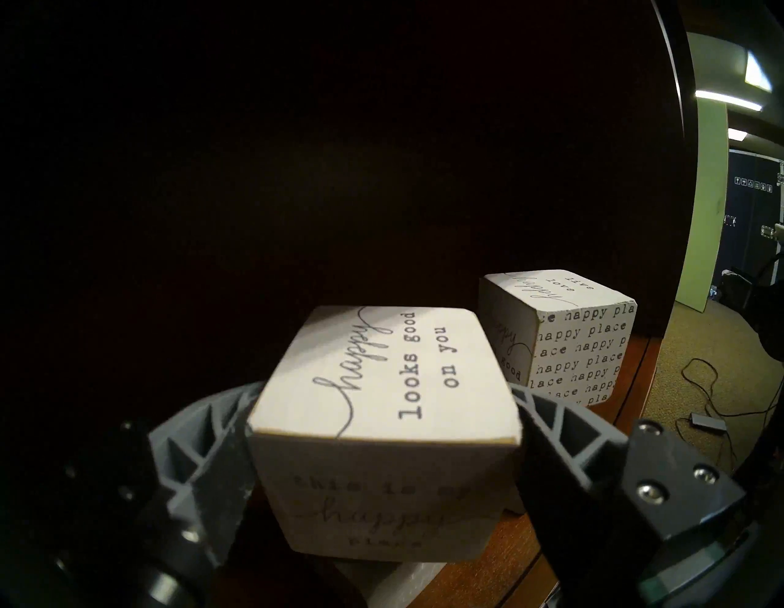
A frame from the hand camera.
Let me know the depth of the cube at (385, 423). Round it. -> 8 cm from the camera.
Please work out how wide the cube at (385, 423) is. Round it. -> 8 cm or so.
